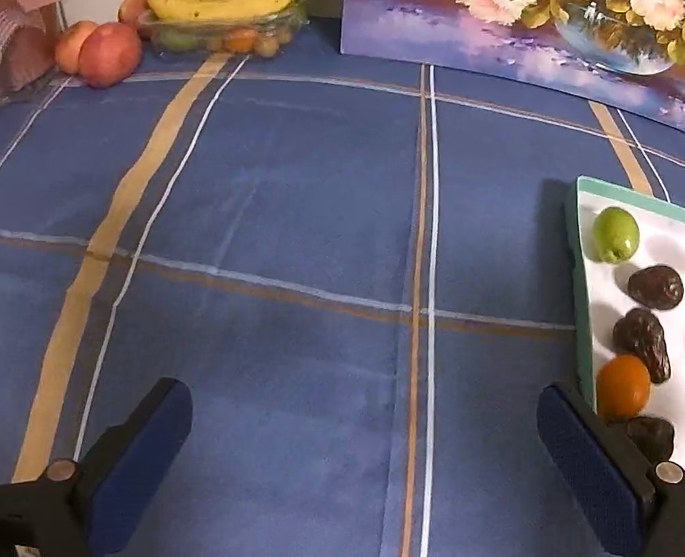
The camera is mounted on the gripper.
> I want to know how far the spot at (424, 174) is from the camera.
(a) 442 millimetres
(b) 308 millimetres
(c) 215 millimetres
b
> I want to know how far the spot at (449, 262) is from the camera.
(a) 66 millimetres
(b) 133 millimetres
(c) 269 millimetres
c
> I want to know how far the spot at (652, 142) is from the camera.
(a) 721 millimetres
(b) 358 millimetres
b
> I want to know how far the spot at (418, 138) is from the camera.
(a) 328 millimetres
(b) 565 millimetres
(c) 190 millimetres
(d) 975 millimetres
a
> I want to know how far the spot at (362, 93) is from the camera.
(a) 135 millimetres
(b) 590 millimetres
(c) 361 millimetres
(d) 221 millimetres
c
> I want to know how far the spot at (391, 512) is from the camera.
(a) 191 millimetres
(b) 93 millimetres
a
